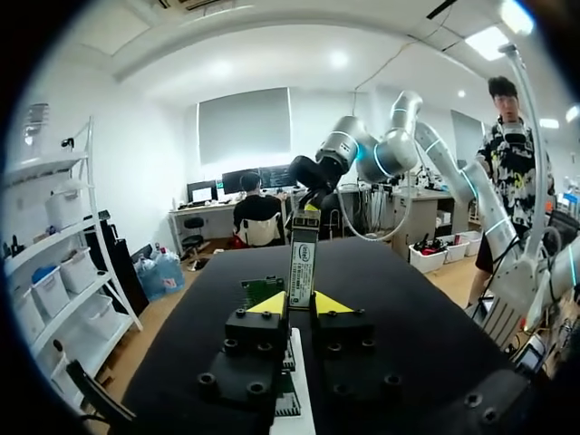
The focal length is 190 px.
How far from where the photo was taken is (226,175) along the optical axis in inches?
108.59

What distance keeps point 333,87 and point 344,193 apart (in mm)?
1885

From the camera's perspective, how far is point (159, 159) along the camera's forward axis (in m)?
2.15

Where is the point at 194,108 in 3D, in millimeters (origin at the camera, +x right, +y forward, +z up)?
(-1884, 2616, 2047)

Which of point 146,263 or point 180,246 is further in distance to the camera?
point 180,246

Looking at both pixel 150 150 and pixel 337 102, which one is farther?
pixel 337 102

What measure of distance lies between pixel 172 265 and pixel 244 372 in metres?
2.03

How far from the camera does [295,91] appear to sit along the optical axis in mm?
2644

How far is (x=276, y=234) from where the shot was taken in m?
2.08

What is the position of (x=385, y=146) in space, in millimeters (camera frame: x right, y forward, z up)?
(217, 417, 189)

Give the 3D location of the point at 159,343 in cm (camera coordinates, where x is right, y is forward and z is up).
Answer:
(-29.7, 25.8, -26.0)

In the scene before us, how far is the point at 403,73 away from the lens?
2.01 meters

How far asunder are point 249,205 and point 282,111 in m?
1.88

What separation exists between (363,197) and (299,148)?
1266mm

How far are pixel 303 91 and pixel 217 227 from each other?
2737mm

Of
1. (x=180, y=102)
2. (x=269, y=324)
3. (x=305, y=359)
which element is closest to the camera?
(x=269, y=324)

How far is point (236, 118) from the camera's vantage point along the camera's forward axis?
271.7 cm

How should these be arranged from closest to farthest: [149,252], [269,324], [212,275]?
[269,324] → [212,275] → [149,252]

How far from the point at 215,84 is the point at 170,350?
10.322ft

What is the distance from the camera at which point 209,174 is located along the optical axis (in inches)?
115.55

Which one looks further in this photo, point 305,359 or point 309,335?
point 309,335

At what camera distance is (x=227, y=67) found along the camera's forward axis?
5.787ft

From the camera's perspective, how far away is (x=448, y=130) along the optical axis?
2612mm
